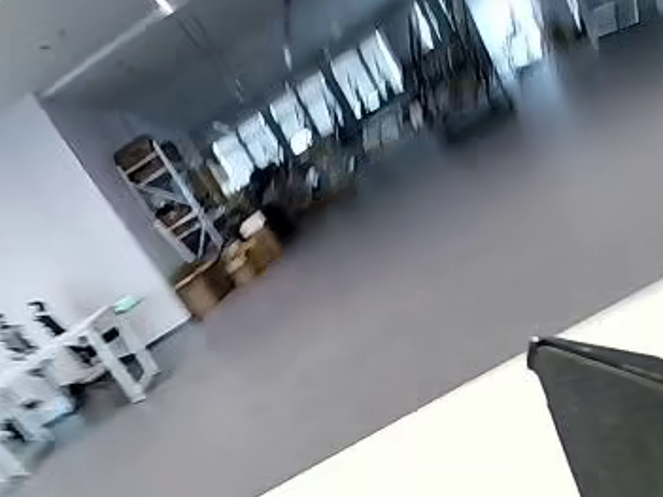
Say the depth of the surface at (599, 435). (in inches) 3.1
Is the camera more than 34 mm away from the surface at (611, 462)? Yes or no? yes
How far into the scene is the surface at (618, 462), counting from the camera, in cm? 7.4
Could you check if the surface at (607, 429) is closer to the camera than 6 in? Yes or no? yes
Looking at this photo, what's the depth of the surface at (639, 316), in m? 0.440
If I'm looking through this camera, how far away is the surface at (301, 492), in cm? 50.6
